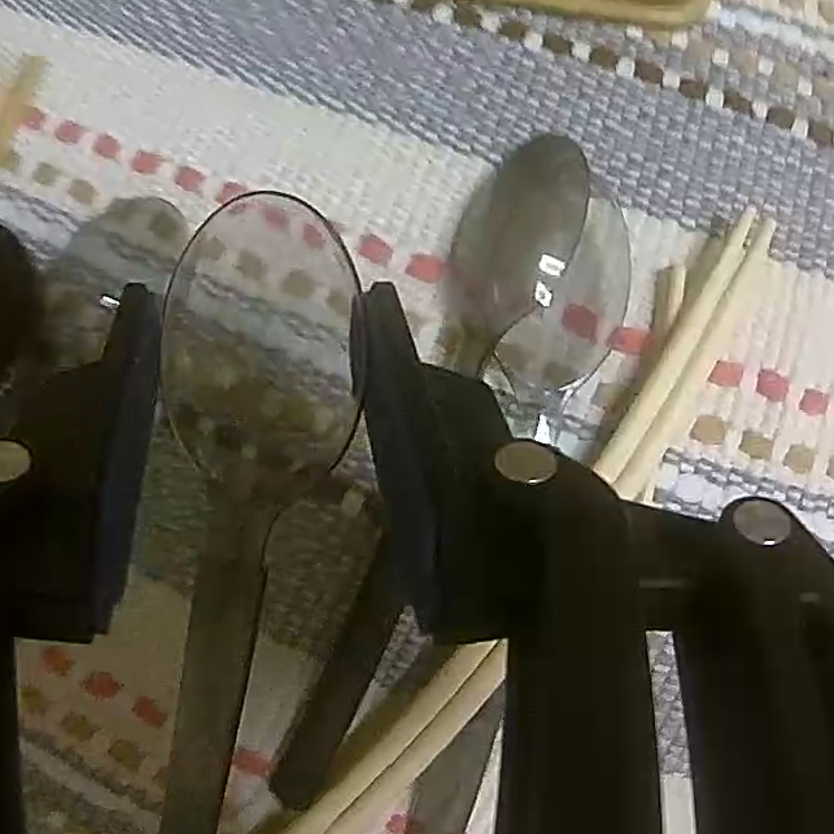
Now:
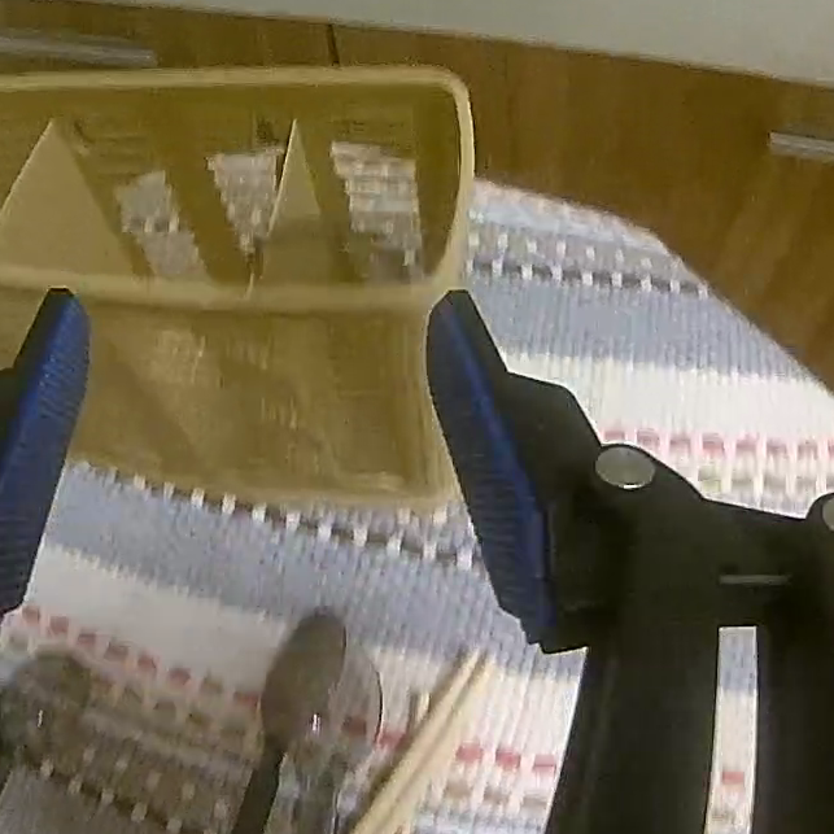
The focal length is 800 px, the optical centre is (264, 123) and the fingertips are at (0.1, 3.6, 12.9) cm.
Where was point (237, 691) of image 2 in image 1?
[412, 255]
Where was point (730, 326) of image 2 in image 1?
out of view
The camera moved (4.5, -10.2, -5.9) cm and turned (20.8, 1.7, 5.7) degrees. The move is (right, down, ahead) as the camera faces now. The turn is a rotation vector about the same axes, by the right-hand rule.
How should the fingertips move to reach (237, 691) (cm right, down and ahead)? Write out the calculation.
Match in image 1: (412, 255)
Lens distortion: large, but it has little effect on this depth
With the camera's turn undone = (412, 255) rotated by (-20.8, -1.7, -5.7) degrees = (436, 568)
Shift in x = 436 - 237 = 199 px
Pixels from centre = 436 - 264 = 172 px
Depth = (focal length * move right - pixels from centre * move ahead) / shift = (800 * 4.5 - 172 * (-5.9)) / 199 = (3600 - (-1014.8)) / 199 = 4614.8 / 199 = 23.2 cm
Right of the camera ≈ -1.0 cm
Down from the camera ≈ 20.2 cm
Offset = (right, down, depth) - fingertips = (-1.0, 20.2, 23.2) - (0.1, 3.6, 12.9) = (-1.1, 16.6, 10.3) cm
Is that point where the fingertips would close? no
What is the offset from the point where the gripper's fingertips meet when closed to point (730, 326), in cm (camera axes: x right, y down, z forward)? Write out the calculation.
Match in image 1: out of view, so can't triangulate
Estimated depth ≈ 27.3 cm
Right of the camera ≈ 18.6 cm
Down from the camera ≈ 8.1 cm
Offset = (right, down, depth) - fingertips = (18.6, 8.1, 27.3) - (0.1, 3.6, 12.9) = (18.5, 4.5, 14.4) cm
Is that point where the fingertips would close? no
